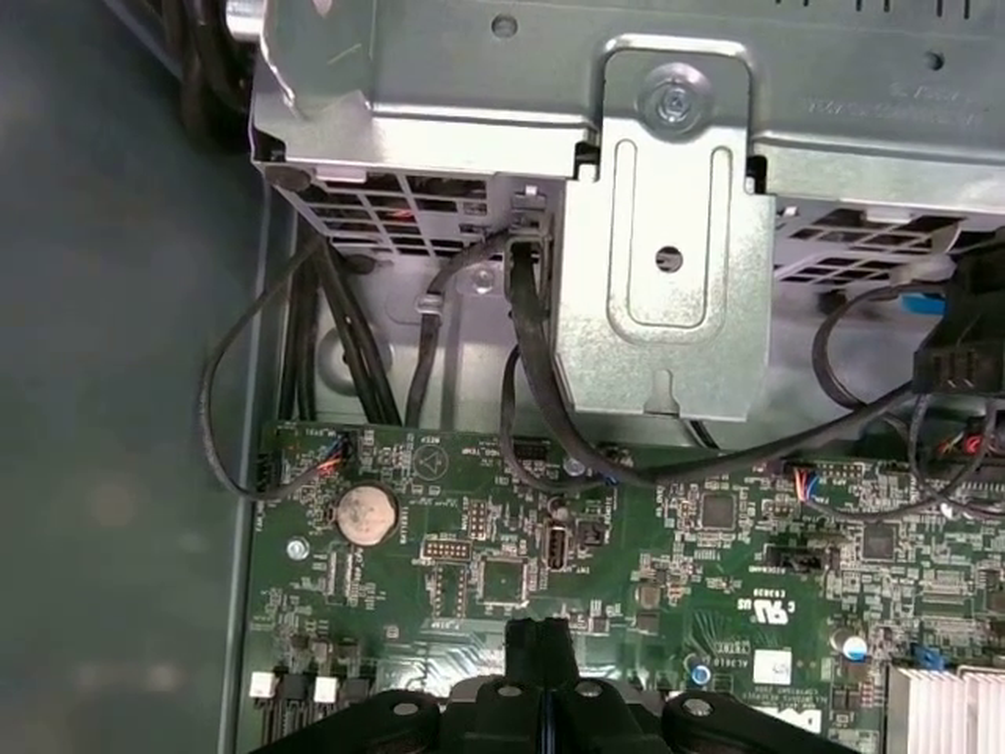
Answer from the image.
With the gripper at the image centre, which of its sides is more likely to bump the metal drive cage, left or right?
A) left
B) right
B) right
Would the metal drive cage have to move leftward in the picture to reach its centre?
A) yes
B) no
A) yes
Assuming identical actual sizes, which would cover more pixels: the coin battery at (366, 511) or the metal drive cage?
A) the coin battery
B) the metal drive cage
B) the metal drive cage
